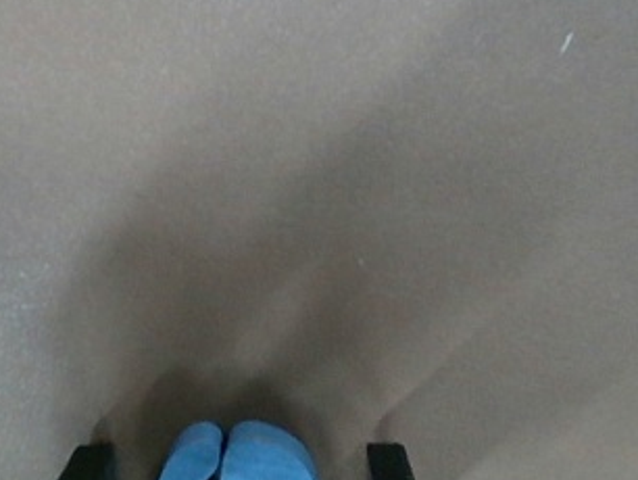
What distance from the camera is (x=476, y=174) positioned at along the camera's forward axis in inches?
5.86

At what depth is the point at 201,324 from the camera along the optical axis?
15.3 centimetres

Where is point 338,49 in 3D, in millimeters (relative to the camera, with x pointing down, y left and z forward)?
(-34, -3, 142)

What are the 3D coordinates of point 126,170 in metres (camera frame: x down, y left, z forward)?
(-0.013, 0.035, 0.145)

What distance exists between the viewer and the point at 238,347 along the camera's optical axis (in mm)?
155

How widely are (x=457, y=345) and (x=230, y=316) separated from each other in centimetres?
4.4

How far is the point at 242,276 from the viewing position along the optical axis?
15.1 centimetres

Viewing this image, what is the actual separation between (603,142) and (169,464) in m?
0.100

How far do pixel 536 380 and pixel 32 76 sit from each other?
0.362 feet

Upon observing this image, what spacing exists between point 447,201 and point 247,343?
0.151 feet

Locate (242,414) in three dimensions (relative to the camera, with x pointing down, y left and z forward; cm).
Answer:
(3.3, 1.5, 15.8)

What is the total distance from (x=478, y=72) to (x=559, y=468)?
0.080 m

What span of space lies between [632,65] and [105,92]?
0.312 ft

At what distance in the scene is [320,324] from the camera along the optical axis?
0.154 metres

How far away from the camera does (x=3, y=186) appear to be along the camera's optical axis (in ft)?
0.476

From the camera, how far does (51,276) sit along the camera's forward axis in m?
0.150

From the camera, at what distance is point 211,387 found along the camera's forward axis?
15.6 centimetres

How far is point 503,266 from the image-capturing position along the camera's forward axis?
153 millimetres
